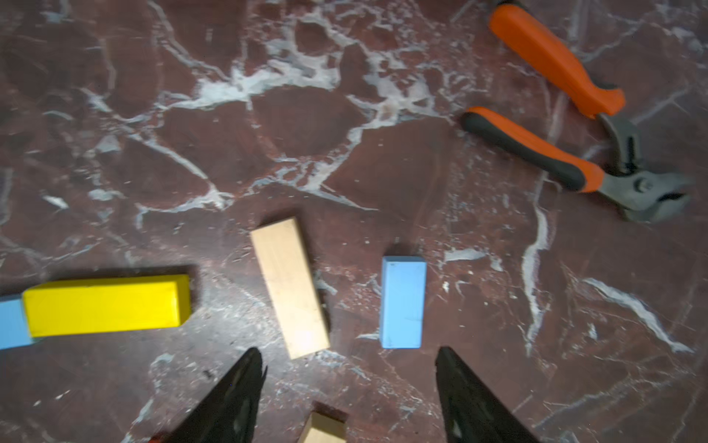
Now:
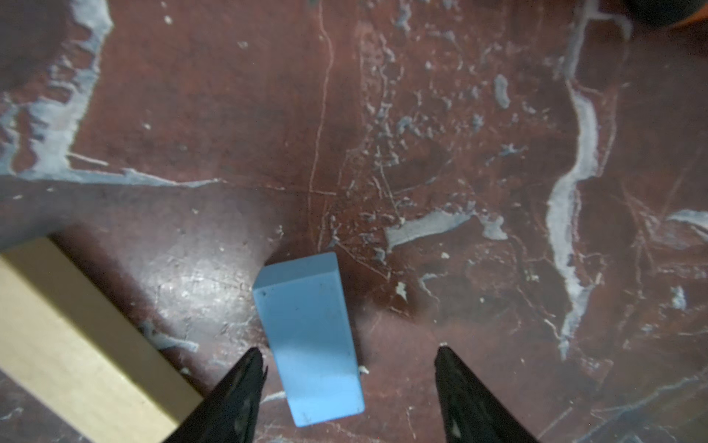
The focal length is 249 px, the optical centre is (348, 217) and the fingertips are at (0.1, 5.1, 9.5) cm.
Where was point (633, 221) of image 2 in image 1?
[565, 277]
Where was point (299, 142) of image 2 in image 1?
[416, 202]
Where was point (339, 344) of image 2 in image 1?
[417, 303]
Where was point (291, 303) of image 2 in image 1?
[402, 273]
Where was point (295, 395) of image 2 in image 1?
[388, 325]
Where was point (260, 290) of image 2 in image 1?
[390, 263]
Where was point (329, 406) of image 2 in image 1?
[403, 338]
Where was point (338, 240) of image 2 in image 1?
[421, 251]
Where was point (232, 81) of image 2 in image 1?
[397, 171]
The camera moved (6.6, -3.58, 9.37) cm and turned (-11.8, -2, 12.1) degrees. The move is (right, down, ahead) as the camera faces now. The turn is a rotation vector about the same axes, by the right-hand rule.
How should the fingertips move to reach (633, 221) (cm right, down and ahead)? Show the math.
Same point in image 1: (565, 277)
Lens distortion: small
With the camera's turn undone = (565, 277) rotated by (11.8, 2, -12.1) degrees = (581, 178)
Parallax in x = 581 - 633 = -52 px
Pixels from centre = 581 - 348 = 233 px
Depth = (focal length × move right - pixels from centre × move ahead) / parallax = (249 × 6.6 - 233 × 9.37) / (-52) = (1643.4 - 2183.21) / (-52) = -539.81 / (-52) = 10.4 cm
Right of the camera = (x - centre x) × depth / focal length = (633 - 348) × 10.4 / 249 = 11.9 cm
Down from the camera = (y - centre y) × depth / focal length = (221 - 217) × 10.4 / 249 = 0.2 cm
From the fingertips = (right, down, depth) - fingertips = (11.9, 0.2, 10.4) - (0.1, 5.1, 9.5) = (11.8, -4.9, 0.9) cm
Between the fingers? no
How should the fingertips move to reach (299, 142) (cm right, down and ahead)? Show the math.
Same point in image 1: (416, 202)
Lens distortion: small
With the camera's turn undone = (416, 202) rotated by (11.8, 2, -12.1) degrees = (418, 133)
Parallax in x = 418 - 299 = 119 px
Pixels from centre = 418 - 348 = 70 px
Depth = (focal length × move right - pixels from centre × move ahead) / parallax = (249 × 6.6 - 70 × 9.37) / 119 = (1643.4 - 655.9) / 119 = 987.5 / 119 = 8.3 cm
Right of the camera ≈ -1.6 cm
Down from the camera ≈ -2.3 cm
From the fingertips = (right, down, depth) - fingertips = (-1.6, -2.3, 8.3) - (0.1, 5.1, 9.5) = (-1.7, -7.4, -1.2) cm
Between the fingers? no
